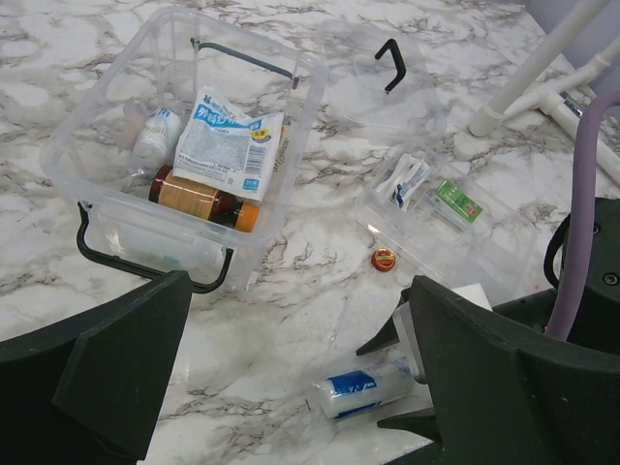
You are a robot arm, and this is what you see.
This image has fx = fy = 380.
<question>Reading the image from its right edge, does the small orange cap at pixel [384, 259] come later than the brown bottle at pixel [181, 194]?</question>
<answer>No</answer>
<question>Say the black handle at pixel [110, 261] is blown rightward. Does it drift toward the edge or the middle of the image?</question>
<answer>The middle</answer>
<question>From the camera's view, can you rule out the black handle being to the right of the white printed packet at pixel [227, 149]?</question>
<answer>Yes</answer>
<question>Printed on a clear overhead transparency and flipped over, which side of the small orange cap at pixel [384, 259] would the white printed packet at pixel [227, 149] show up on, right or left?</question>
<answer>Right</answer>
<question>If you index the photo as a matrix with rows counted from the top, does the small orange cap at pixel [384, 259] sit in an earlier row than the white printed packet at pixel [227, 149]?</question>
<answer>No</answer>
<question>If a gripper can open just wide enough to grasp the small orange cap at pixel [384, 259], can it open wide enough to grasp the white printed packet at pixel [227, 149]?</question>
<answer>No</answer>
